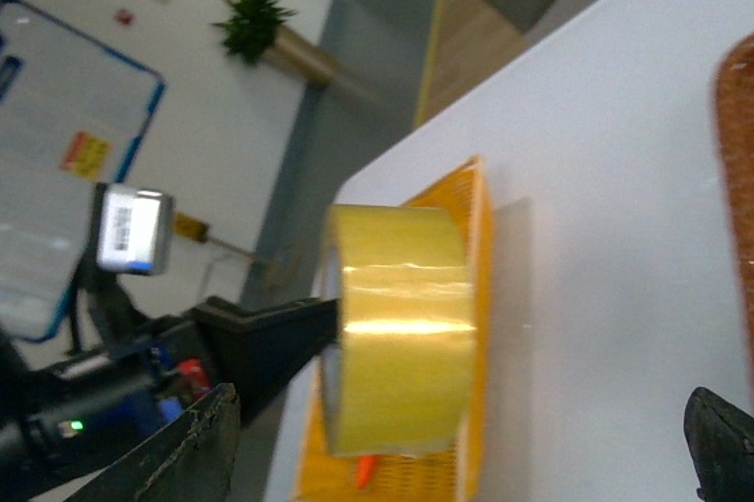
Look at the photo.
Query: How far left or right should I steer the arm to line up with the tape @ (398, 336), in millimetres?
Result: left by 15 millimetres
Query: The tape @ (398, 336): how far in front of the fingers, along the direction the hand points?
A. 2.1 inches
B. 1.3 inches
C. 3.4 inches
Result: C
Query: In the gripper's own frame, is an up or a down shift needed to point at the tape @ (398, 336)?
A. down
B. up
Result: A
